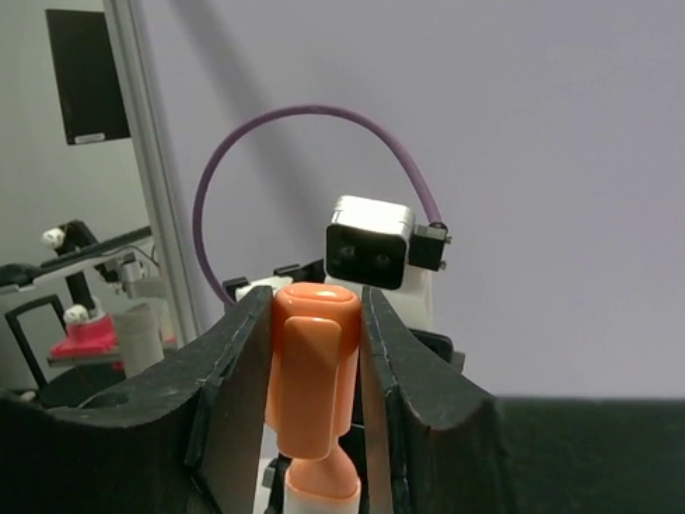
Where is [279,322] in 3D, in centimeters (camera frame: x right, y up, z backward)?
(-1.6, -1.6, -13.8)

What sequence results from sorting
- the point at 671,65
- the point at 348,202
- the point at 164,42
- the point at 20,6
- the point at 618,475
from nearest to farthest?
the point at 618,475, the point at 348,202, the point at 671,65, the point at 164,42, the point at 20,6

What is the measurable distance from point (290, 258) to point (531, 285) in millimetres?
334

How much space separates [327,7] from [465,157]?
0.863 feet

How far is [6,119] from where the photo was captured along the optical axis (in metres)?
2.441

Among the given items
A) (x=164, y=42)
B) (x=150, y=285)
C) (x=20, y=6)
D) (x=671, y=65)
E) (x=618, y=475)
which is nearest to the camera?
(x=618, y=475)

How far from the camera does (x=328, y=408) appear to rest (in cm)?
14.2

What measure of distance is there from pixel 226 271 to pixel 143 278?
0.347m

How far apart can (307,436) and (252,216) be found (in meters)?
0.663

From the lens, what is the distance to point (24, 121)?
2.420m

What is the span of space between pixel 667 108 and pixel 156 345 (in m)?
1.055

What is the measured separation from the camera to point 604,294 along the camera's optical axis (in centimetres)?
72.6

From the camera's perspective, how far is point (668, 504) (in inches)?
1.20

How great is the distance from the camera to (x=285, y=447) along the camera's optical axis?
14.5 cm

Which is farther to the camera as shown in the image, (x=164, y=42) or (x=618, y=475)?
(x=164, y=42)

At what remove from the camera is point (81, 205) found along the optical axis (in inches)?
96.91

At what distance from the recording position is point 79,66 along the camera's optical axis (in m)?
0.920

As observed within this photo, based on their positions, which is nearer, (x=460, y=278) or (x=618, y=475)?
(x=618, y=475)

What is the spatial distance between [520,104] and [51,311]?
207.9 cm

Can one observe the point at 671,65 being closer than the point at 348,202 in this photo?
No

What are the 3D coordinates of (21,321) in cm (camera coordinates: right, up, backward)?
(-125.3, -25.1, -213.2)

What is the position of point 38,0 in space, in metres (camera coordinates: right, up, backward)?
(-1.298, 1.093, -2.260)

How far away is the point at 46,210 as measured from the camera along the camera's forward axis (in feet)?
8.236
